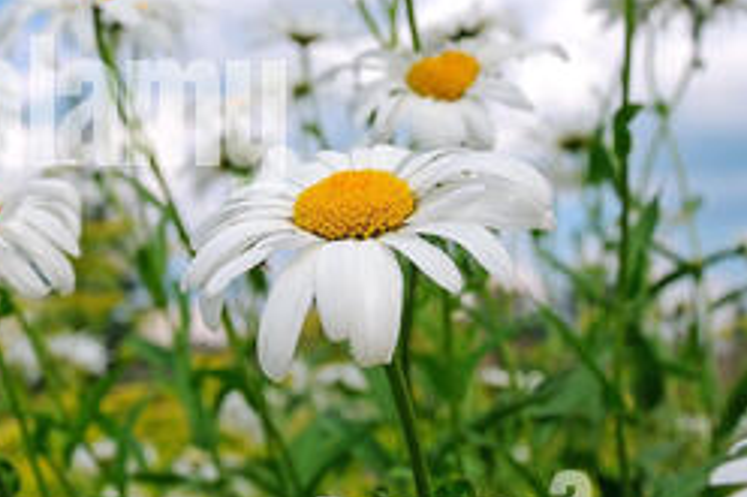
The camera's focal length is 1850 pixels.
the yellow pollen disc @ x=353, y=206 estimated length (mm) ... 27
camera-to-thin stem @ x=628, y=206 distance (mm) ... 592
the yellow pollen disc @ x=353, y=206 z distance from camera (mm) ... 415
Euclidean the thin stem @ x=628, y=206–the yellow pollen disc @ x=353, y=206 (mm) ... 209
